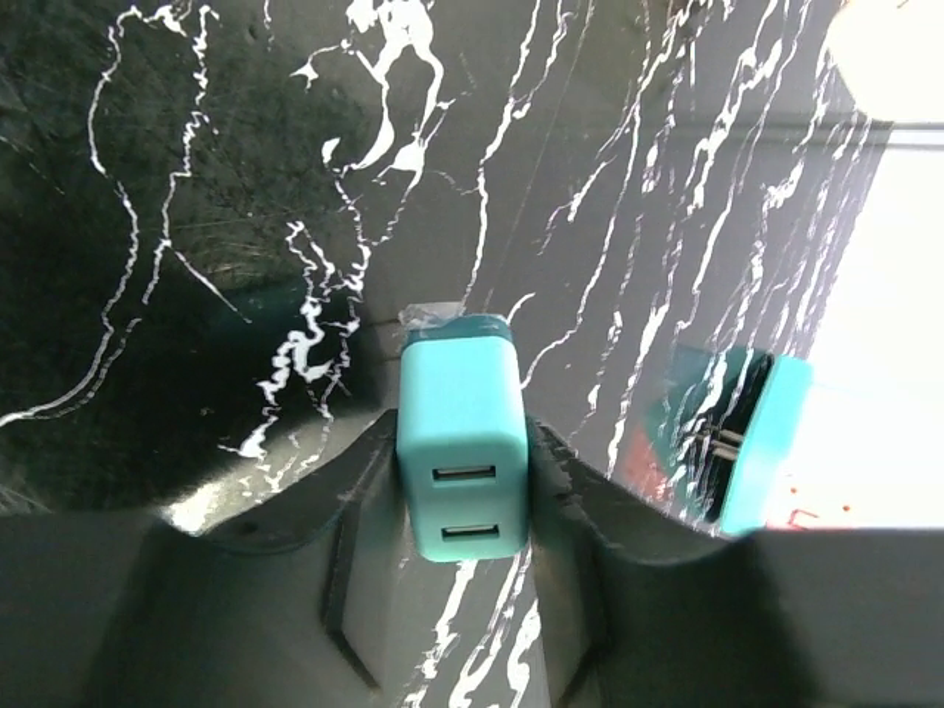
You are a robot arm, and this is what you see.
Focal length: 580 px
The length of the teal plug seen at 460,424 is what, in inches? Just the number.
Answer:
2.2
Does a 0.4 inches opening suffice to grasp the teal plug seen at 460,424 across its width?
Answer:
no
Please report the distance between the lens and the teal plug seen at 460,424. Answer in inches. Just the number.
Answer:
4.6
